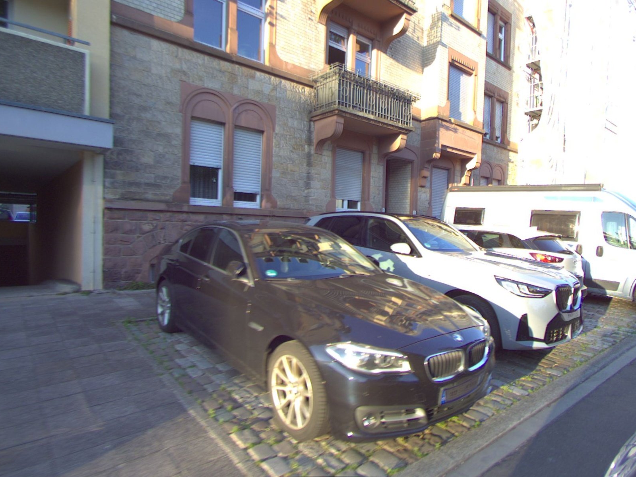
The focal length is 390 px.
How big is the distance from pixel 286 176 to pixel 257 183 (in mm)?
741

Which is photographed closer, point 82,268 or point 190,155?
point 82,268

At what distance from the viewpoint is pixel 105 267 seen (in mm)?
7449

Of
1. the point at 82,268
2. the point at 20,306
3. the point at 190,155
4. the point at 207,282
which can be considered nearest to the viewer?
the point at 207,282

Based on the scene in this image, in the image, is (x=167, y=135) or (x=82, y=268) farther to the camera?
(x=167, y=135)

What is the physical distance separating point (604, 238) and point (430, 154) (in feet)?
19.3

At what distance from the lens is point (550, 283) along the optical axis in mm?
4236

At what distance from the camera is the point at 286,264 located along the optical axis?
479 cm

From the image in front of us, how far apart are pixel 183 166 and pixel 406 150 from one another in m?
7.35

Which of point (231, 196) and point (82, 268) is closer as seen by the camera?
point (82, 268)

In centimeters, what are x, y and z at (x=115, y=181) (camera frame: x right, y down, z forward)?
(-380, -104, 757)

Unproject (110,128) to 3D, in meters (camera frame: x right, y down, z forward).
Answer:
(-3.48, -1.79, 6.76)

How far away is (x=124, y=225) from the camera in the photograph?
25.0ft

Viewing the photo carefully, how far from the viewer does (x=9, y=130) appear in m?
5.96

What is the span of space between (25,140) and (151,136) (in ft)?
6.56

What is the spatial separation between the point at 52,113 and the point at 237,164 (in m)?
3.78

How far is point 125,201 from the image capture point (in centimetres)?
755

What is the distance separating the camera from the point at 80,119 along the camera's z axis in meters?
6.52

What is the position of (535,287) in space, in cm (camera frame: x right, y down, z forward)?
(242, 52, 430)

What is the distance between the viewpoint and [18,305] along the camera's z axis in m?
6.12

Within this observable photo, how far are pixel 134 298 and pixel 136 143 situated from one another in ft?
9.58

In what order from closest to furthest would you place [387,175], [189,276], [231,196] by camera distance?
[189,276] → [231,196] → [387,175]

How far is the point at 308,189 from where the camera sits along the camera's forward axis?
34.0ft
